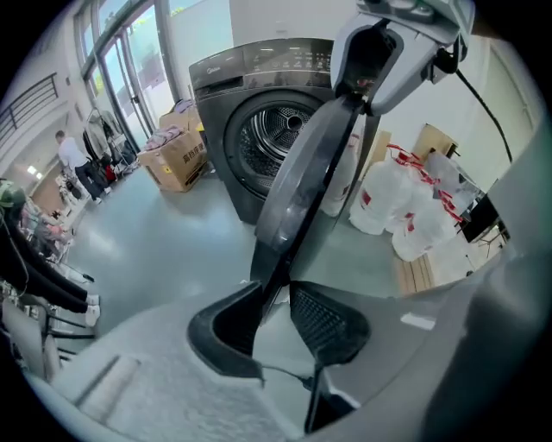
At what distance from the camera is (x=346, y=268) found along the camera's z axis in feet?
2.245

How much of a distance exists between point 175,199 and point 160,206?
165 mm

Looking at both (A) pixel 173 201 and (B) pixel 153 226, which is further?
(A) pixel 173 201

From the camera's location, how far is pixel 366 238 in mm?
790

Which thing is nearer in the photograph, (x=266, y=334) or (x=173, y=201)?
(x=266, y=334)

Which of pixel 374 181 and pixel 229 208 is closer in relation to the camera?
pixel 374 181

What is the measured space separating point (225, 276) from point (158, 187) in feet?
4.520

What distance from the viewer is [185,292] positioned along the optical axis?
0.589m

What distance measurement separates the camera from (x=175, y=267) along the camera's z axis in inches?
26.59

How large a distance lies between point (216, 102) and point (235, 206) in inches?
21.10

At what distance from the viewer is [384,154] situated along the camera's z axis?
955 mm

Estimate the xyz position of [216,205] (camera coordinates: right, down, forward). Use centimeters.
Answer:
(-47.1, -10.4, 99.7)

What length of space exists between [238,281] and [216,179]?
1.019m

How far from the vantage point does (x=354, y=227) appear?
842mm

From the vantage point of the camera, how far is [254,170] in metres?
0.597

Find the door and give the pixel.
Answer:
(303, 173)

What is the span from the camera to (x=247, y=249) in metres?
0.771

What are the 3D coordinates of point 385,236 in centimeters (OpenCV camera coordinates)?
(81.7, 12.9, 79.6)
